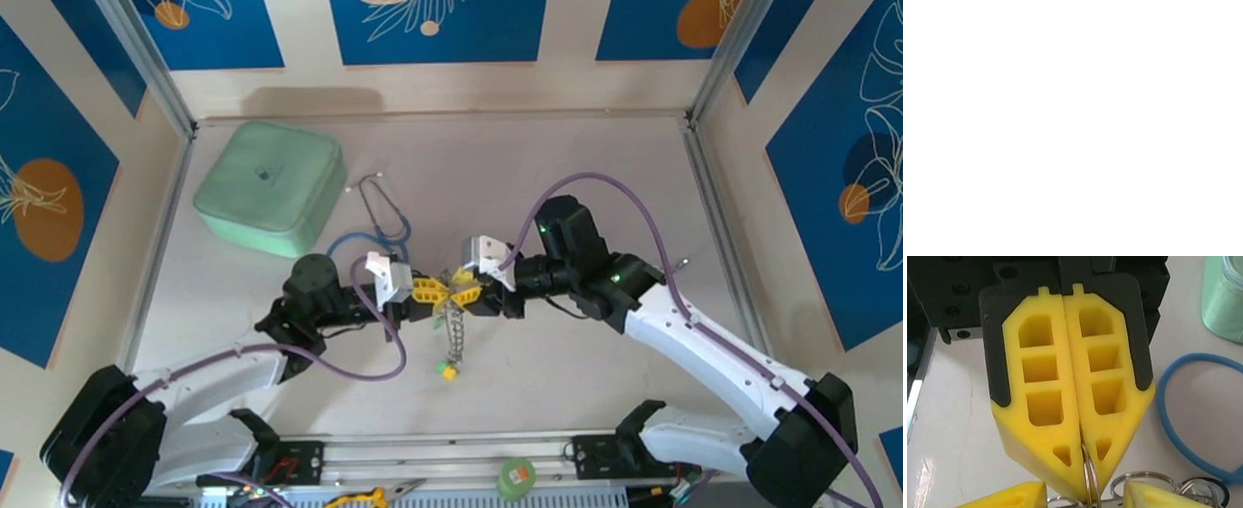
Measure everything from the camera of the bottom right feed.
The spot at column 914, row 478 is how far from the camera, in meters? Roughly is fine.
0.33 meters
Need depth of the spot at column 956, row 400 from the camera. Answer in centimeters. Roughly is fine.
38 centimeters
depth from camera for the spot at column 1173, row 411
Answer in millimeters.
388 millimeters
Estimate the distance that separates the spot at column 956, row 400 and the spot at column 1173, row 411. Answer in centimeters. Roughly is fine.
23 centimeters
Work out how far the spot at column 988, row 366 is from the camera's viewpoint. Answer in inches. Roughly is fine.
4 inches
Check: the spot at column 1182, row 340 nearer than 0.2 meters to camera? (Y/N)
N
